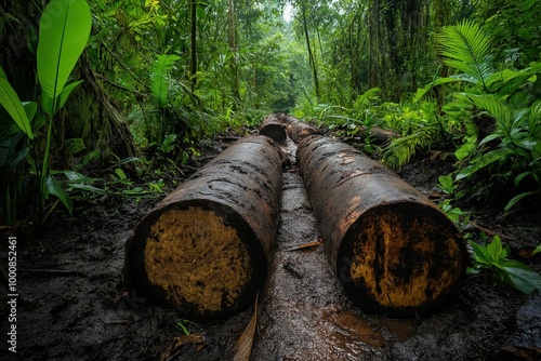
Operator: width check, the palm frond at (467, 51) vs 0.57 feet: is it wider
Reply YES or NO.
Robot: YES
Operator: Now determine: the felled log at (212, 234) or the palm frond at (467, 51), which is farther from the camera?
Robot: The palm frond
